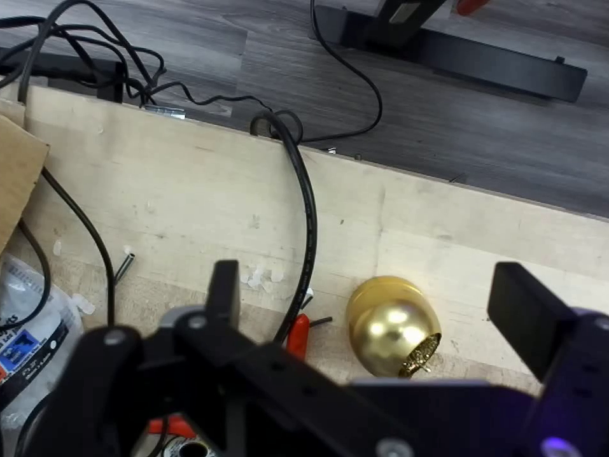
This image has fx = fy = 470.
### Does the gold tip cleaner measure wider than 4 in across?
nope

